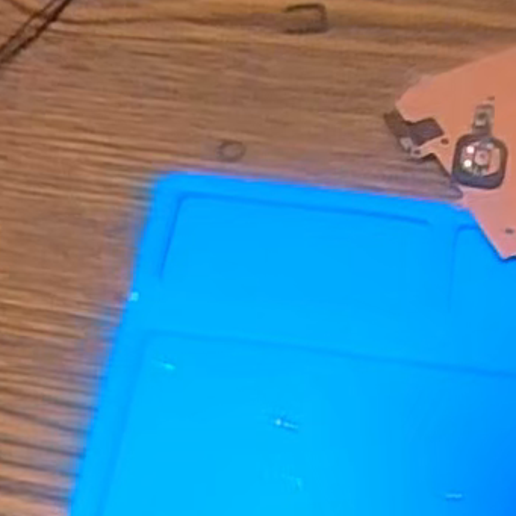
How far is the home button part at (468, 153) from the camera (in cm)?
23.1
